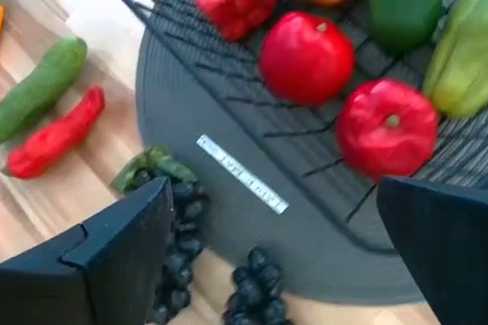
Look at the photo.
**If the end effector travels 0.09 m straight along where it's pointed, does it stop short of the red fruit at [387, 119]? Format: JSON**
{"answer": true}

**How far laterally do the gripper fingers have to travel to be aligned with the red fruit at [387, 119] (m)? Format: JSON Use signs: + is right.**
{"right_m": 0.079}

